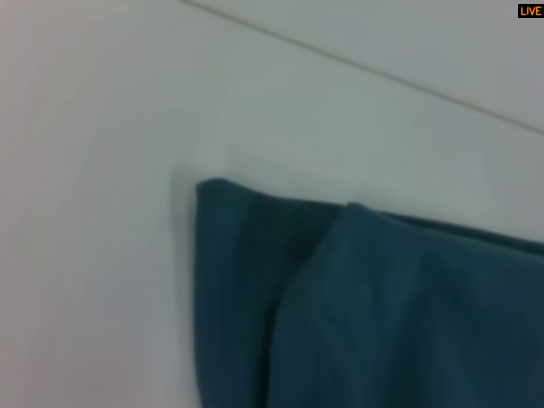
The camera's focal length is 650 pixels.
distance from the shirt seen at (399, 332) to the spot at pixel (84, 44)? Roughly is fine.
Roughly 17 cm.

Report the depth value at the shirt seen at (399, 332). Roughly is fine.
Roughly 26 cm.

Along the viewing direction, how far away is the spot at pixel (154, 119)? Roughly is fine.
Roughly 26 cm.

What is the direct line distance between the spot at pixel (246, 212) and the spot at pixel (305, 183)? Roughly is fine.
Roughly 3 cm.

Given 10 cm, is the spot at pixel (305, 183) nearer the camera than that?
No.

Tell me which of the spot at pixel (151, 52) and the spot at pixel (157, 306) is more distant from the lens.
The spot at pixel (151, 52).

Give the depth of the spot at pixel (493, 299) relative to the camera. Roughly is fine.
Roughly 28 cm.

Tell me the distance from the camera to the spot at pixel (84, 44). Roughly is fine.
Roughly 27 cm.

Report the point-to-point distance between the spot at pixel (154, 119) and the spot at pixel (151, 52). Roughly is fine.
Roughly 3 cm.

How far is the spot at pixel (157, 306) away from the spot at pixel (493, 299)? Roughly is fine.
Roughly 14 cm.

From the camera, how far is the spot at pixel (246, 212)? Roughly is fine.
Roughly 25 cm.

